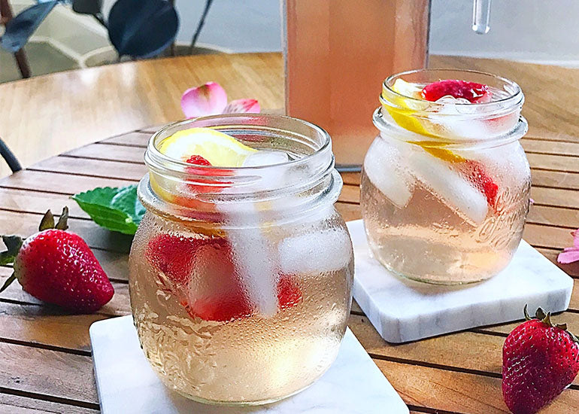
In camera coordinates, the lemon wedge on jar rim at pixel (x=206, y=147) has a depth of 17.2 inches.
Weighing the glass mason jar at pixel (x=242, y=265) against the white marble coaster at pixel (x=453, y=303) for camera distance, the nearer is the glass mason jar.
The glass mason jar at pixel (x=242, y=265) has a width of 3.3 inches.
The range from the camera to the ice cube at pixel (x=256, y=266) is 16.3 inches.
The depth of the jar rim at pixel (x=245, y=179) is 16.0 inches.
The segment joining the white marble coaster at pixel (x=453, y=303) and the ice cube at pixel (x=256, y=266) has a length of 5.1 inches.
